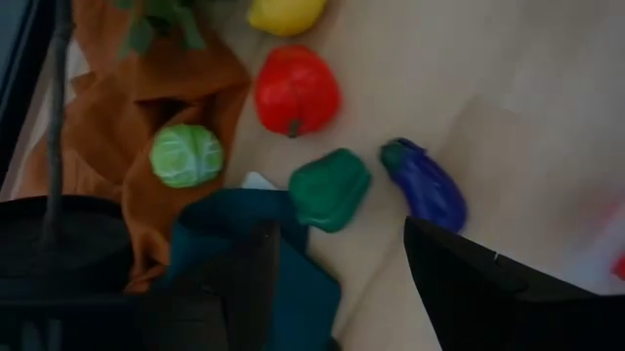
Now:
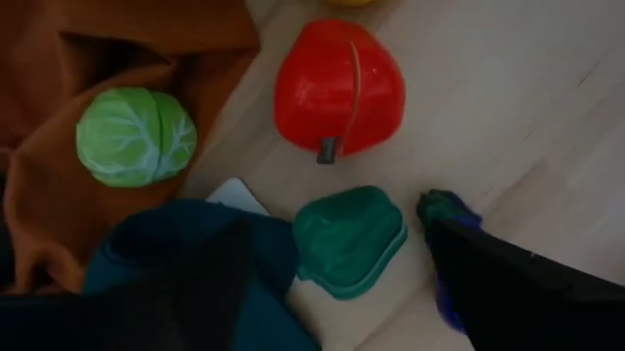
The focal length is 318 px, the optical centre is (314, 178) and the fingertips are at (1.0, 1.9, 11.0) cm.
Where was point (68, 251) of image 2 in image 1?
[157, 231]
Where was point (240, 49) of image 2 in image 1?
[238, 85]
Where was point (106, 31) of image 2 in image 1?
[157, 94]
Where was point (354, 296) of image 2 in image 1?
[341, 227]
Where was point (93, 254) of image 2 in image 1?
[172, 231]
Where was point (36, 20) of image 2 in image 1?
[125, 104]
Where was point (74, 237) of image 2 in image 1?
[159, 222]
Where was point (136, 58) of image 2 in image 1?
[178, 107]
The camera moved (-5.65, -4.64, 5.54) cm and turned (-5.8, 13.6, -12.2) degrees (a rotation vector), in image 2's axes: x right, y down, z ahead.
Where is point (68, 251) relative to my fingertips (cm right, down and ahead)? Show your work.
Match in image 1: (157, 231)
Lens distortion: small
Corrected for the turn = (157, 231) rotated by (5.8, -13.6, 12.2) degrees = (45, 156)
Shift in y = 156 - 251 = -95 px
Pixels from centre = 156 - 178 = -22 px
Depth = (focal length × move down - pixels from centre × move ahead) / shift = (318 × (-4.64) - (-22) × 5.54) / (-95) = (-1475.52 - (-121.88)) / (-95) = -1353.64 / (-95) = 14.2 cm
Right of the camera = (x - centre x) × depth / focal length = (68 - 314) × 14.2 / 318 = -11.0 cm
Down from the camera = (y - centre y) × depth / focal length = (251 - 178) × 14.2 / 318 = 3.3 cm
Offset = (right, down, depth) - fingertips = (-11.0, 3.3, 14.2) - (1.0, 1.9, 11.0) = (-12.0, 1.4, 3.2) cm
Between the fingers? no
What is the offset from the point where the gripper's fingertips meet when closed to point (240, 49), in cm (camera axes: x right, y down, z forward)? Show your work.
Match in image 1: (238, 85)
Lens distortion: small
Corrected for the turn = (238, 85) rotated by (5.8, -13.6, 12.2) degrees = (176, 15)
Shift in x = 176 - 240 = -64 px
Pixels from centre = 176 - 314 = -138 px
Depth = (focal length × move right - pixels from centre × move ahead) / shift = (318 × (-5.65) - (-138) × 5.54) / (-64) = (-1796.7 - (-764.52)) / (-64) = -1032.18 / (-64) = 16.1 cm
Right of the camera = (x - centre x) × depth / focal length = (240 - 314) × 16.1 / 318 = -3.7 cm
Down from the camera = (y - centre y) × depth / focal length = (49 - 178) × 16.1 / 318 = -6.5 cm
Offset = (right, down, depth) - fingertips = (-3.7, -6.5, 16.1) - (1.0, 1.9, 11.0) = (-4.7, -8.4, 5.1) cm
Between the fingers? no
